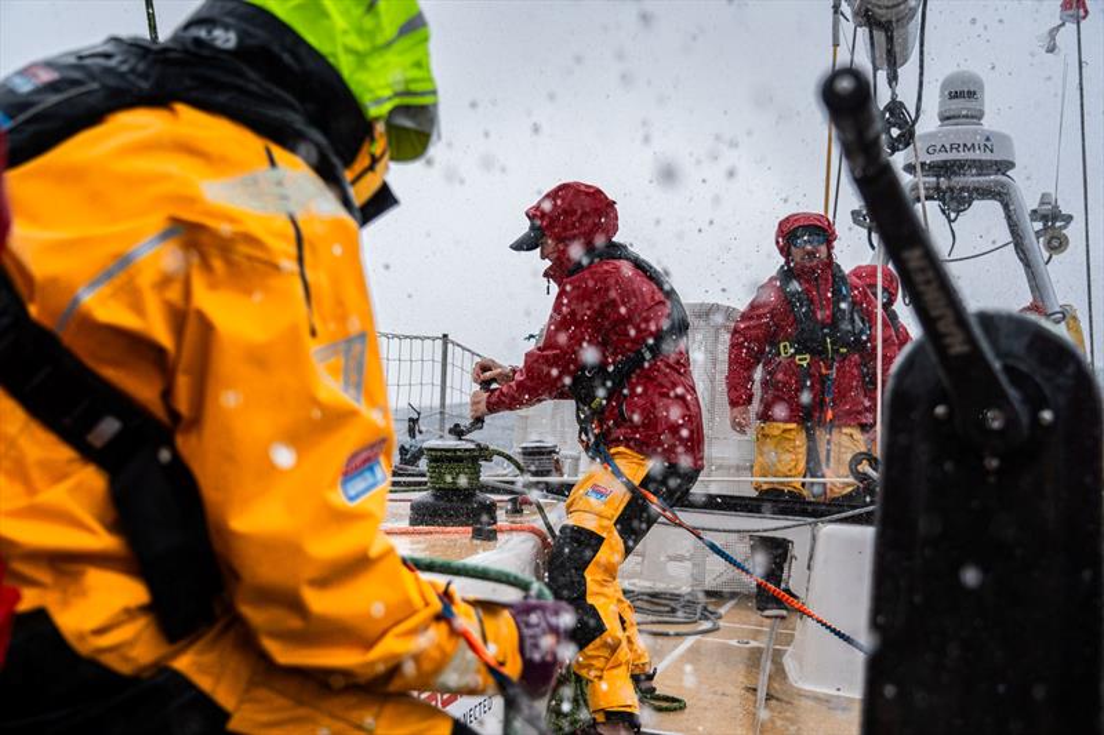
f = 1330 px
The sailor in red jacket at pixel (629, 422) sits 4.28 m from the camera.
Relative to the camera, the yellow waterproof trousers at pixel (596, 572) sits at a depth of 4.06 m.
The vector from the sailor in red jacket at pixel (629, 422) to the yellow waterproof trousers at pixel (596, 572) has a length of 0.51 m.
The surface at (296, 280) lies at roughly 2.20 m from the camera.
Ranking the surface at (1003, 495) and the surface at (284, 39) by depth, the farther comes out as the surface at (284, 39).
